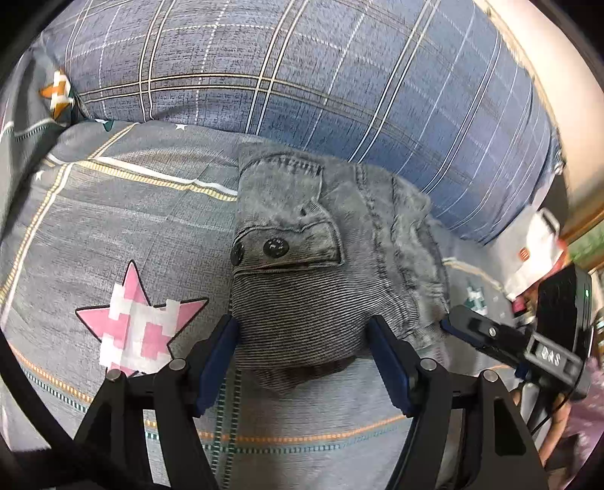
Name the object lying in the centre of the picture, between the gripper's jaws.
a folded grey denim garment
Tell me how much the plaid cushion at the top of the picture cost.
The photo can't show what the cushion cost, so I can't tell.
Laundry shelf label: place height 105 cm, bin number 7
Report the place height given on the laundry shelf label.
105 cm
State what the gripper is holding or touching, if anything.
nothing clearly gripped; its fingertips are at the grey denim
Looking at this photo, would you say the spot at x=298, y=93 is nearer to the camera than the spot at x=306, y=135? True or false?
true
